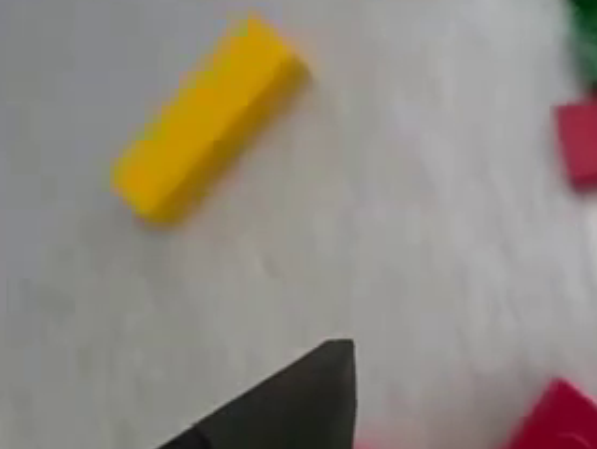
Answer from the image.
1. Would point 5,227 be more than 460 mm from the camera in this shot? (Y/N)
N.
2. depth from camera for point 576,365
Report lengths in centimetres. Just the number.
19.7
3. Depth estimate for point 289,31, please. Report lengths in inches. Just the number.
10.3
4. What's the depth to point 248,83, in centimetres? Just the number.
24.7
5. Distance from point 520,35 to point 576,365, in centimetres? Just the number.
10.9
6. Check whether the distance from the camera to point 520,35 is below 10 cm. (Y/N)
N.
